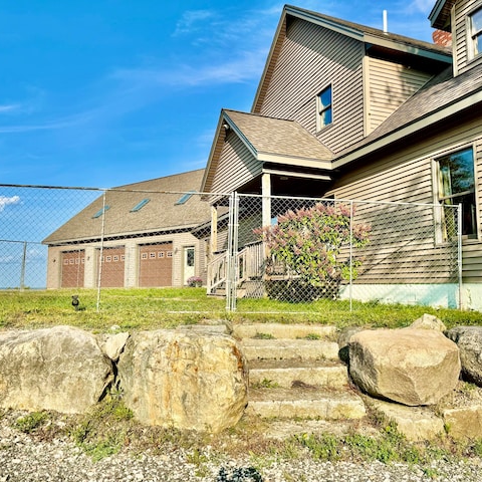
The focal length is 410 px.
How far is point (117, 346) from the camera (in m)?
3.775
